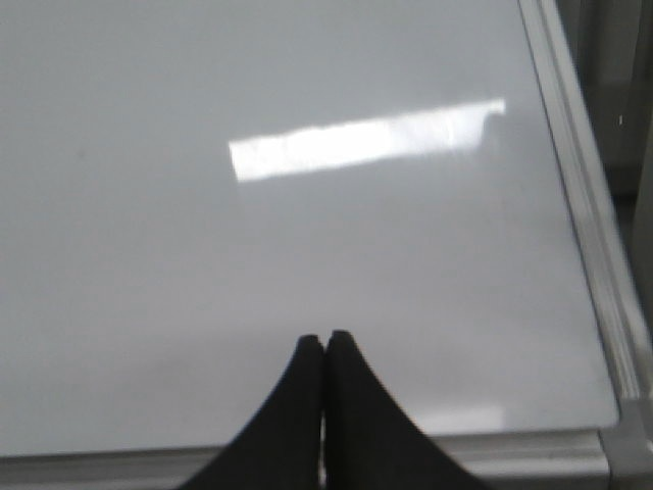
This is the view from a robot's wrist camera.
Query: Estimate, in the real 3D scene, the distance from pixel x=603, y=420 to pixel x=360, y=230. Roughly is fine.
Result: About 5 inches.
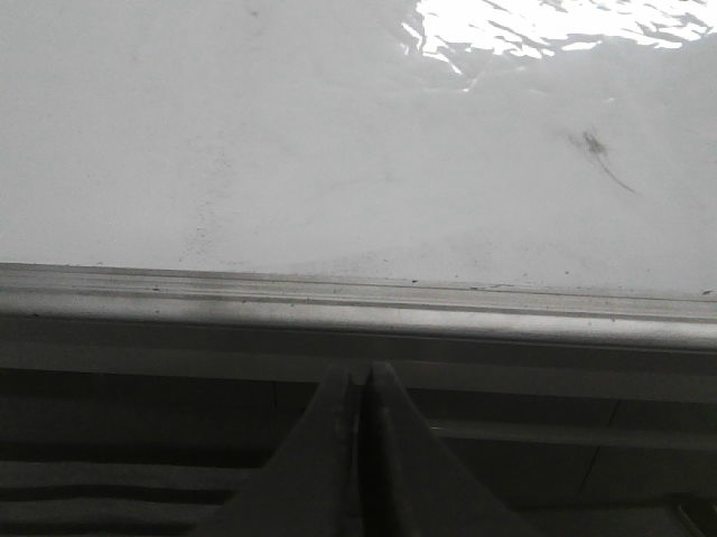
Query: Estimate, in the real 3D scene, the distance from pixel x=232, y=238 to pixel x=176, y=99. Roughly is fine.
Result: About 2 inches.
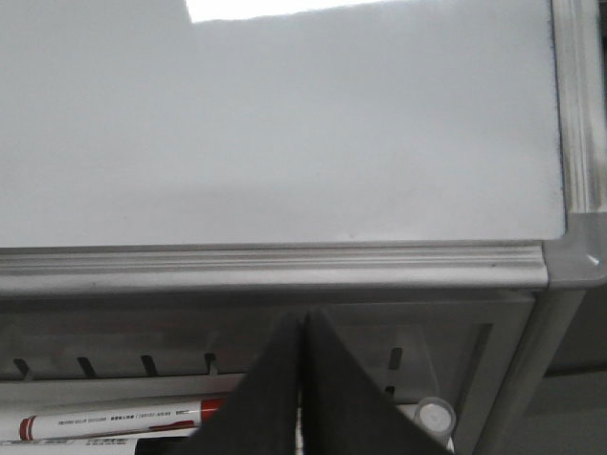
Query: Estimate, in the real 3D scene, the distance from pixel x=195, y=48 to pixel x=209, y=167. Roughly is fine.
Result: About 2 inches.
